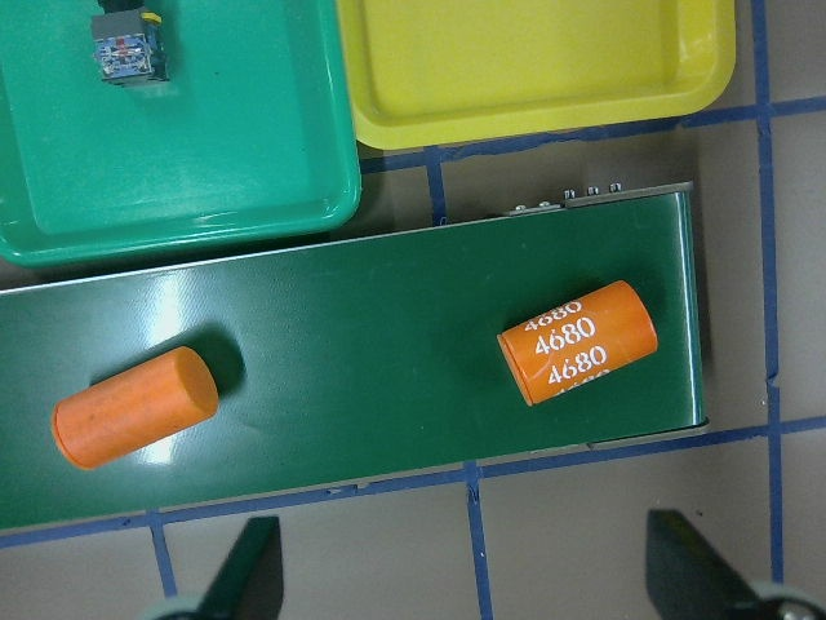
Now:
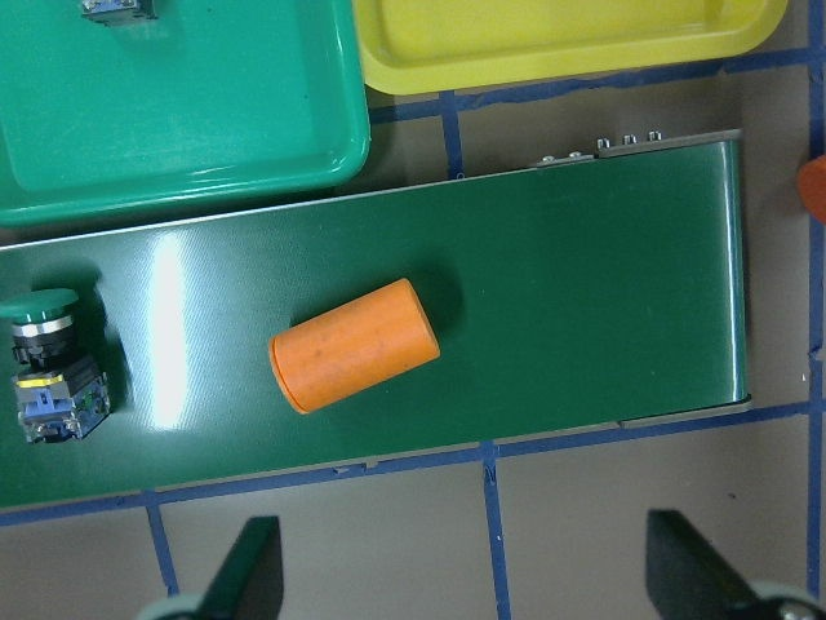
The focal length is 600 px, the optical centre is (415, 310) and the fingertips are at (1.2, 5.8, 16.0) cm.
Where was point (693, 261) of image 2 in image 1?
[652, 300]
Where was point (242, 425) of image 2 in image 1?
[243, 450]
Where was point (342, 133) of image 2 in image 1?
[336, 183]
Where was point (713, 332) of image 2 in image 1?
[672, 362]
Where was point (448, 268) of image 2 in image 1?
[431, 306]
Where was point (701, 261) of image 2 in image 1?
[659, 300]
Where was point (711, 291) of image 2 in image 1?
[670, 325]
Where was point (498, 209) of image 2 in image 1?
[476, 254]
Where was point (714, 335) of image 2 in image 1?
[673, 364]
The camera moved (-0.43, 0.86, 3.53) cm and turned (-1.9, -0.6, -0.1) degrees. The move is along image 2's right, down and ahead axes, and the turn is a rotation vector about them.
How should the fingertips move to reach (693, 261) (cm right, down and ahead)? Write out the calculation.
Match in image 1: (652, 300)
Lens distortion: small
Corrected for the turn = (652, 300) rotated by (1.9, 0.6, 0.1) degrees = (660, 280)
Shift in x = 660 − 693 = -33 px
Pixels from centre = 660 − 415 = 245 px
Depth = (focal length × move right − pixels from centre × move ahead) / shift = (600 × (-0.43) − 245 × 3.53) / (-33) = (-258 − 864.85) / (-33) = -1122.85 / (-33) = 34.0 cm
Right of the camera = (x − centre x) × depth / focal length = (693 − 415) × 34.0 / 600 = 15.8 cm
Down from the camera = (y − centre y) × depth / focal length = (261 − 310) × 34.0 / 600 = -2.8 cm
Offset = (right, down, depth) − fingertips = (15.8, -2.8, 34.0) − (1.2, 5.8, 16.0) = (14.6, -8.6, 18.0) cm
Would closing now pinch that exact spot? no
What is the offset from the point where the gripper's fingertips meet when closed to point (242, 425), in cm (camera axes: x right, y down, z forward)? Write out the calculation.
Match in image 1: (243, 450)
Lens distortion: small
Corrected for the turn = (243, 450) rotated by (1.9, 0.6, 0.1) degrees = (251, 429)
Shift in x = 251 − 242 = 9 px, too small to triangulate
Depth ≈ 34.7 cm
Right of the camera = (x − centre x) × depth / focal length = (242 − 415) × 34.7 / 600 = -10.0 cm
Down from the camera = (y − centre y) × depth / focal length = (425 − 310) × 34.7 / 600 = 6.7 cm
Offset = (right, down, depth) − fingertips = (-10.0, 6.7, 34.7) − (1.2, 5.8, 16.0) = (-11.2, 0.9, 18.7) cm
Would closing now pinch that exact spot? no
